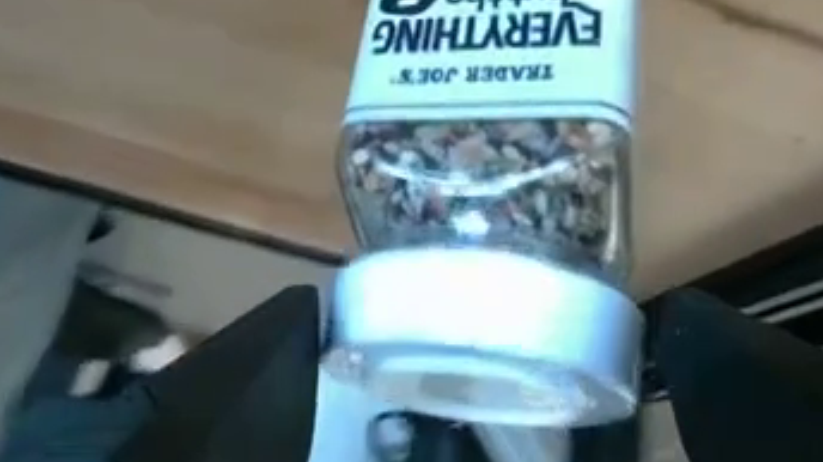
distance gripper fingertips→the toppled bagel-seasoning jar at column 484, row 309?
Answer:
18 millimeters
